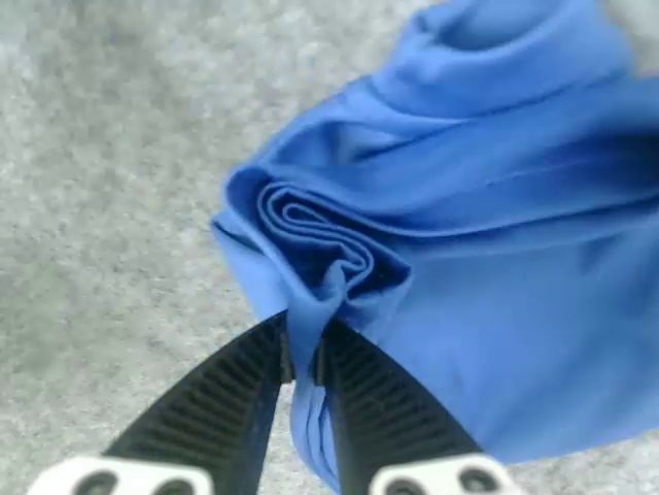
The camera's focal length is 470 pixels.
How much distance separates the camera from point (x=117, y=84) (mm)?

145

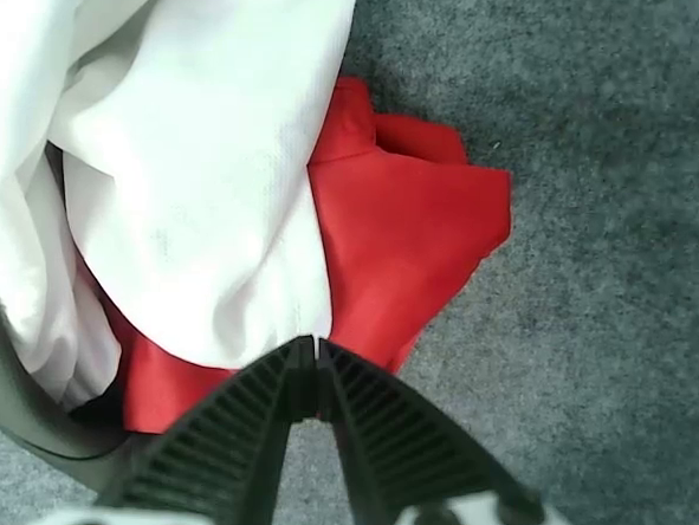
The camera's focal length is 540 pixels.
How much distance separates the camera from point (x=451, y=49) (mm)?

199

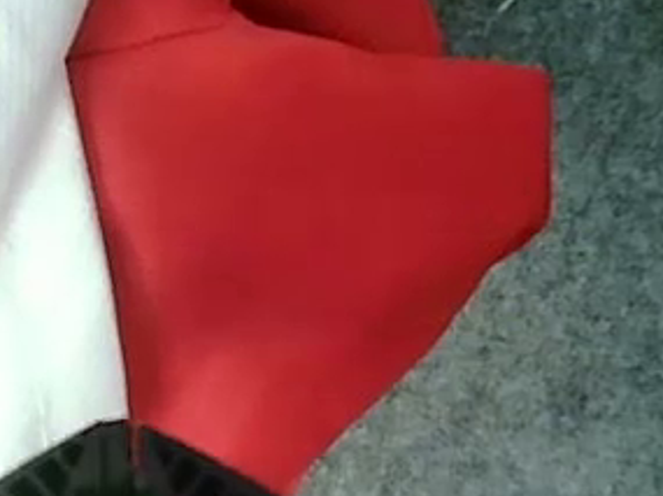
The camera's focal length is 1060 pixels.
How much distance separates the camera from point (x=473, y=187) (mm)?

142

